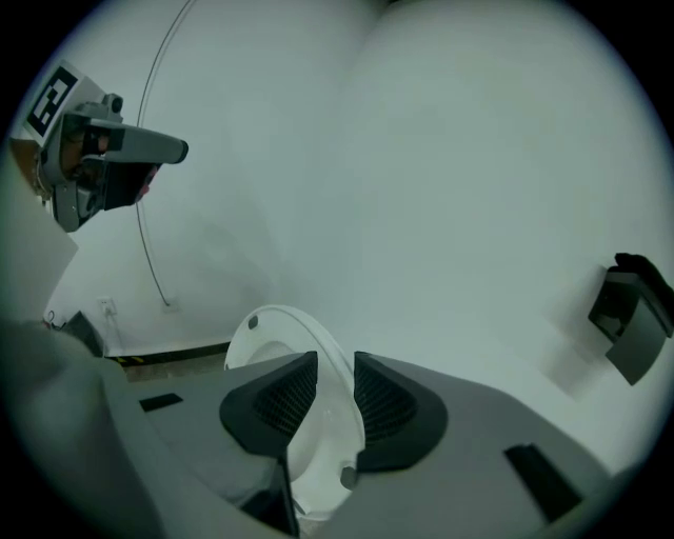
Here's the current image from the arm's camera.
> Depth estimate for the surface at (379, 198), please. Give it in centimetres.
43.9 centimetres.
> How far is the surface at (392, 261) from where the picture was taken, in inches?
16.5 inches.
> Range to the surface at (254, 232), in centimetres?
67.8 centimetres.
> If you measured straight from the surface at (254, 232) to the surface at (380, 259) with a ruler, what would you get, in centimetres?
58.2 centimetres.
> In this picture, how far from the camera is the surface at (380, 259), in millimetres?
444 millimetres.
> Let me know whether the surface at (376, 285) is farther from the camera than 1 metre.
No.
